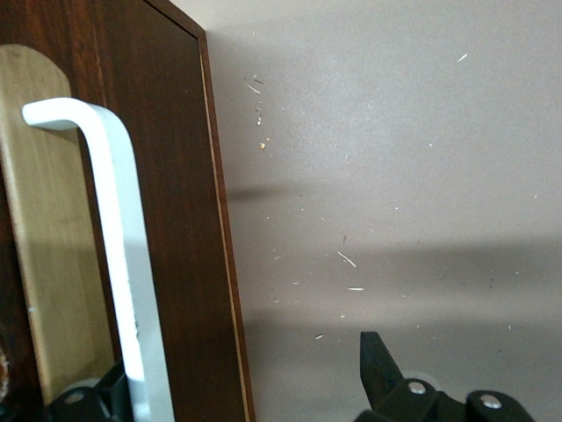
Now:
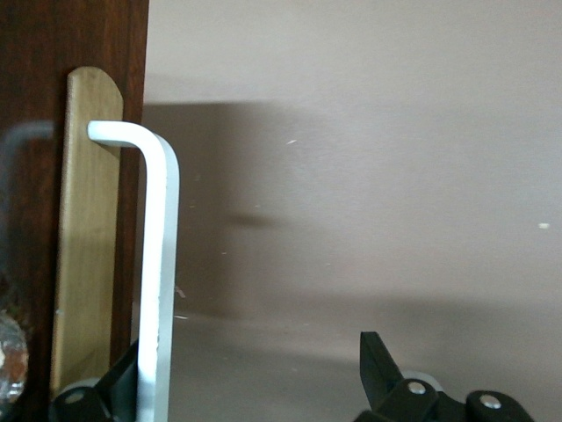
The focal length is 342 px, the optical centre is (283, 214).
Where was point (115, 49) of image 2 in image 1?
moved
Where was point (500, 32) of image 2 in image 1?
out of view
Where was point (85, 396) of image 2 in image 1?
on the gripper
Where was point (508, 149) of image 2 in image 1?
out of view
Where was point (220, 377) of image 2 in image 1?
[416, 348]
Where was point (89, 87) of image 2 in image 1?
moved
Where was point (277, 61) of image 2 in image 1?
out of view
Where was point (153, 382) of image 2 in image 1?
moved
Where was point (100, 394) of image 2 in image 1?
on the gripper
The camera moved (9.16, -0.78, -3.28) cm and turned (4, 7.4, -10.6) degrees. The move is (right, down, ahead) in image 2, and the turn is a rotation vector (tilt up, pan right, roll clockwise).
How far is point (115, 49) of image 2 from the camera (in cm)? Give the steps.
Match in image 1: it moved, so can't triangulate
Depth by eye: about 14.3 cm
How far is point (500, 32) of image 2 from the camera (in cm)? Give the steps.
Match in image 1: out of view, so can't triangulate
Depth by eye: about 23.6 cm
